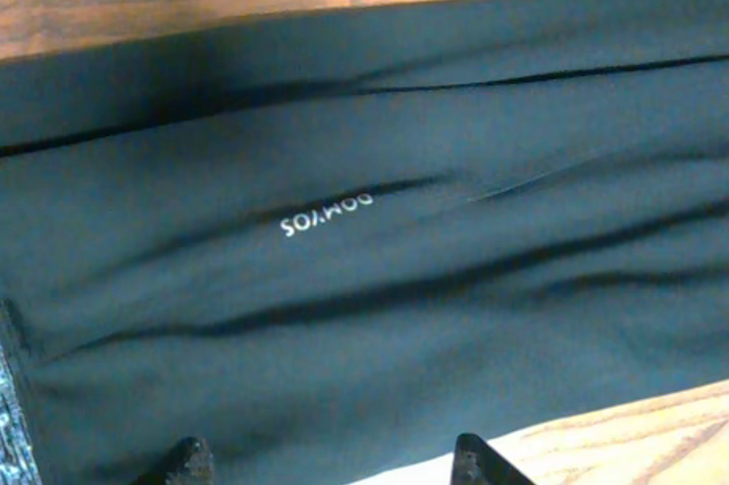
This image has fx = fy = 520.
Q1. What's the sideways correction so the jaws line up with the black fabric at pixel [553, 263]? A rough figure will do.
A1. Right by 11 centimeters

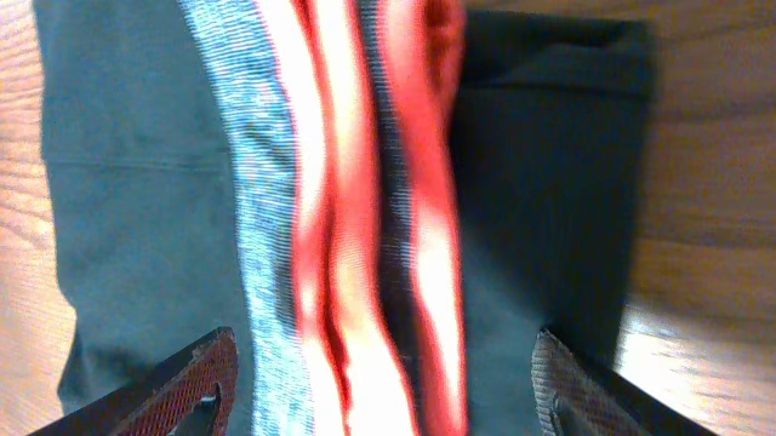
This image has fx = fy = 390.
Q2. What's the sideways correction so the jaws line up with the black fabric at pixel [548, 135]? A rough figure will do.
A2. Right by 4 centimeters

